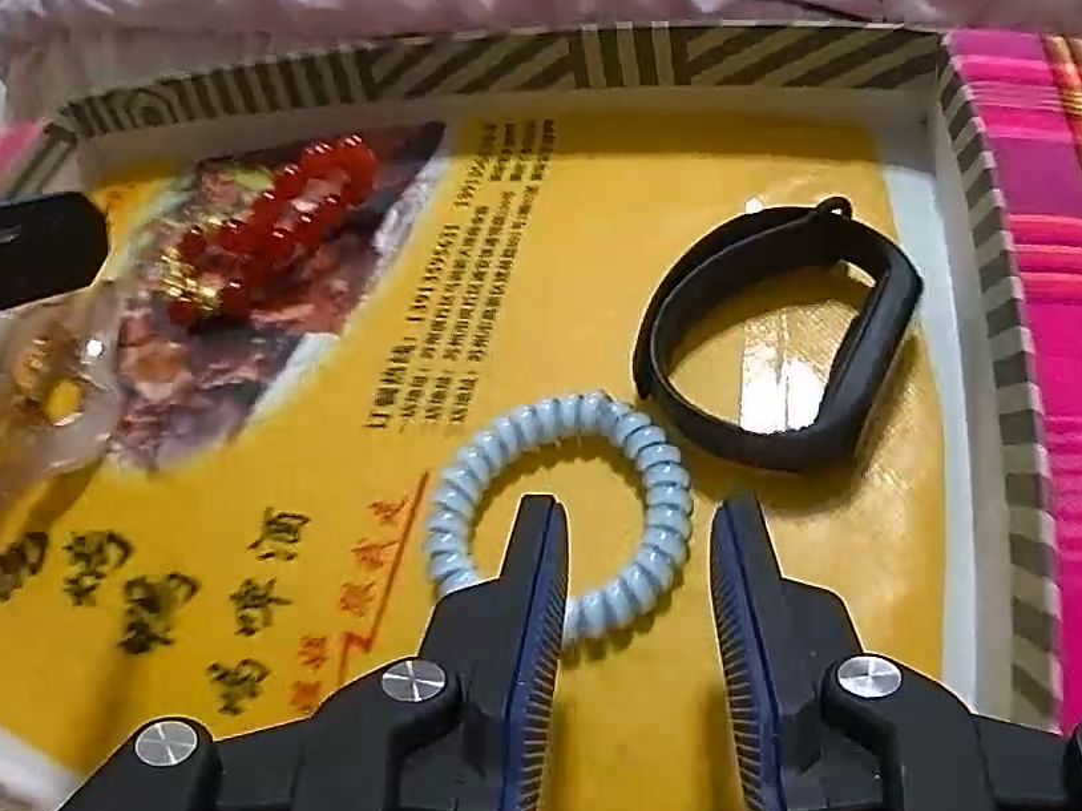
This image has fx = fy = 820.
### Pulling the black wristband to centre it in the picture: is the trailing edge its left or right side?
right

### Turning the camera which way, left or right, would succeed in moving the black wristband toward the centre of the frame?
right

